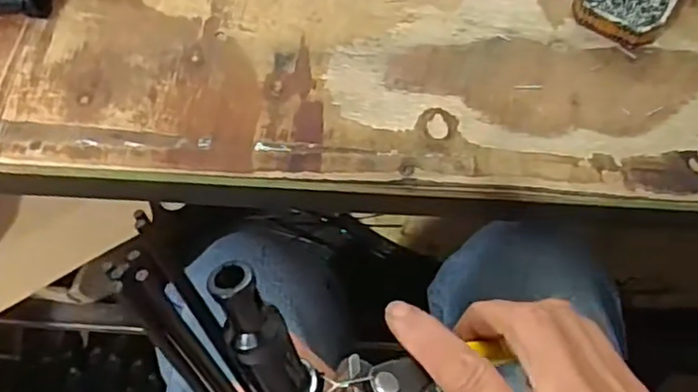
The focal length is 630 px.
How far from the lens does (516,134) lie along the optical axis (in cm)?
39.5

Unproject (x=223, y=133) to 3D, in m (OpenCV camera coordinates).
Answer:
(-0.078, -0.040, 0.407)

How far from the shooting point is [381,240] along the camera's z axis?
1.187 metres

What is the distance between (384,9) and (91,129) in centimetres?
20.9

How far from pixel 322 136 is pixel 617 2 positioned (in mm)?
223

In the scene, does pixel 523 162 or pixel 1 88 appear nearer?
pixel 523 162

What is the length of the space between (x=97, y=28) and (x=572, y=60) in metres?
0.326

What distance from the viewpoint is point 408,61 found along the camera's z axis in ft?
1.382

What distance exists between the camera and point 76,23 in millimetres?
451

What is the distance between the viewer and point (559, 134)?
39.2cm

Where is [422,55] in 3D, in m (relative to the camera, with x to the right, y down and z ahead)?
(0.051, -0.095, 0.423)

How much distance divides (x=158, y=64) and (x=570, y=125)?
0.903ft

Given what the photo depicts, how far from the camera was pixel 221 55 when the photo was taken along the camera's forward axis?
1.418 ft

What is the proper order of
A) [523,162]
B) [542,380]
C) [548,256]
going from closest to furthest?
[542,380]
[523,162]
[548,256]

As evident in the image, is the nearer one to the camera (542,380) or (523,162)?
(542,380)

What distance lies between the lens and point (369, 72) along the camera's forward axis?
421 millimetres

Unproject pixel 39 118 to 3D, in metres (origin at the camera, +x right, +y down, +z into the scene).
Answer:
(-0.196, -0.049, 0.421)

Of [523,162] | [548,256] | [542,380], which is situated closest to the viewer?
[542,380]

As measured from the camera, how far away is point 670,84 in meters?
0.403

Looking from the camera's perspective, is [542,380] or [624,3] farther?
[624,3]

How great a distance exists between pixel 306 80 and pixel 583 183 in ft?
0.623

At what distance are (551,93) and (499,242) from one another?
0.116 meters

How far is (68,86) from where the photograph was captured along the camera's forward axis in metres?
0.429
